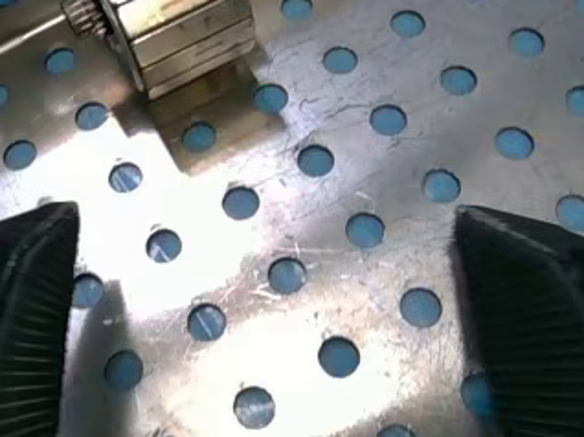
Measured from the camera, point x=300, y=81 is 131 mm away.
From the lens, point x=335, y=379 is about 112 mm away.
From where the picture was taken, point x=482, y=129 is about 128 mm away.
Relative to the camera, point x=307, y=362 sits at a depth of 112 mm.
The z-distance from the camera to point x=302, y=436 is 108 mm.
